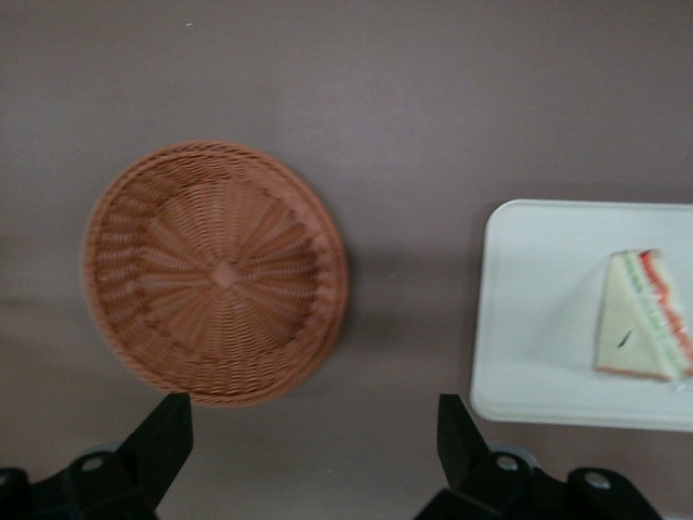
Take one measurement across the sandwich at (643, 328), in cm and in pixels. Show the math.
Physical span ≈ 13.8 cm
Opposite edges: (643, 250), (643, 377)
Span in pixels = 377 - 250 = 127 px
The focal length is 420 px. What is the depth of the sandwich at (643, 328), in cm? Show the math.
Distance = focal length · physical span / span in pixels = 420 · 13.8 / 127 = 45.6 cm
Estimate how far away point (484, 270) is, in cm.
48.1
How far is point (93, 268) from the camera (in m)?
0.461
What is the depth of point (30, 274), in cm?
52.2
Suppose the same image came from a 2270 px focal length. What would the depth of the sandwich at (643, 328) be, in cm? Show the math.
Distance = focal length · physical span / span in pixels = 2270 · 13.8 / 127 = 246.7 cm
